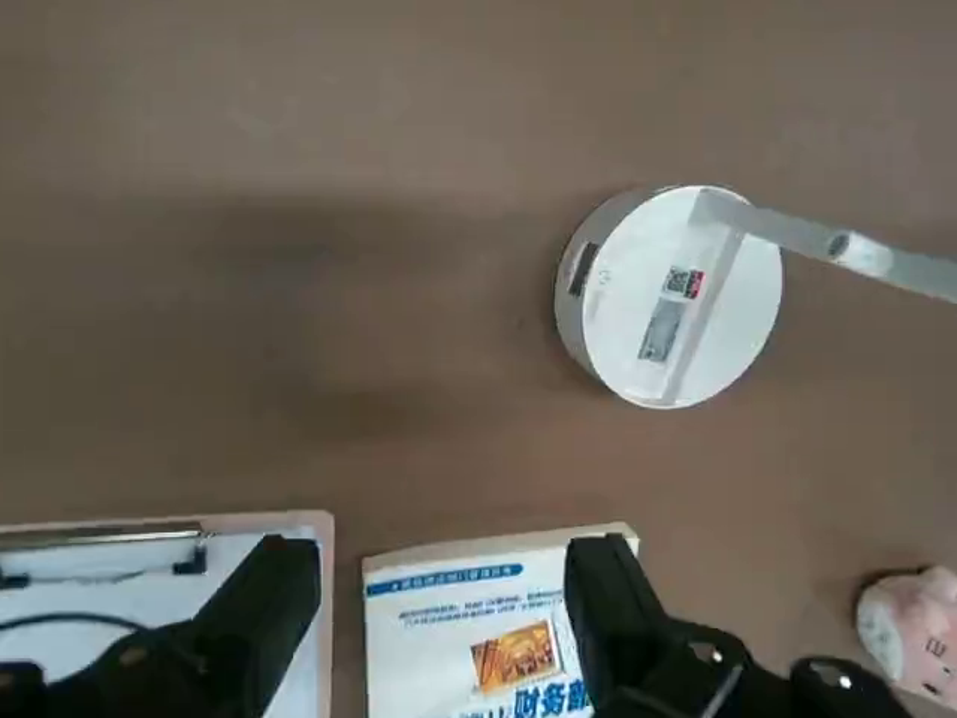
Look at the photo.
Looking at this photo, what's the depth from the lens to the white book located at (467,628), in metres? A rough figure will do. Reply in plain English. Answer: Approximately 0.35 m.
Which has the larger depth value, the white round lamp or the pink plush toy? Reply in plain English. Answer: The pink plush toy sits farther back.
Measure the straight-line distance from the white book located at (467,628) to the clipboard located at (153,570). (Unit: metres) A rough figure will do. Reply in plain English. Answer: Somewhere around 0.18 m.
